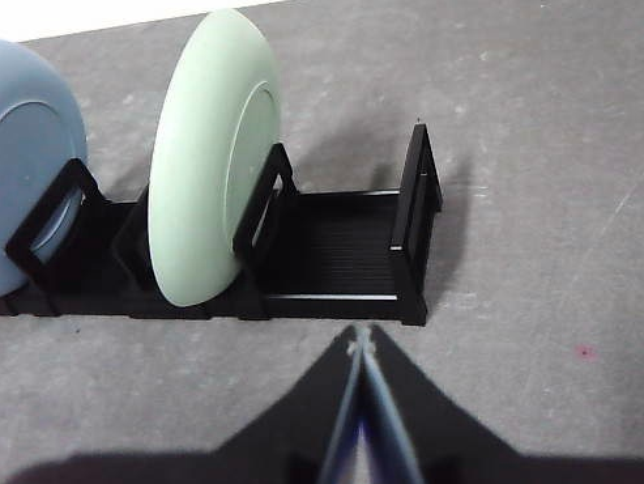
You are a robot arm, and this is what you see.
> Let me know the depth of the surface at x=532, y=194. (Unit: mm)
440
> From the camera's point of view, which is nearer: the green plate near x=210, y=155 or the surface at x=303, y=126?
green plate near x=210, y=155
> Work out how far the surface at x=148, y=398 is from the camera's viewpoint. (Unit: mm)
423
> I'd like to know the distance between the green plate near x=210, y=155 and the surface at x=303, y=126. (Unit: mm)
279
> So how far away from us is the surface at x=225, y=232 in this picture (mm)?
369
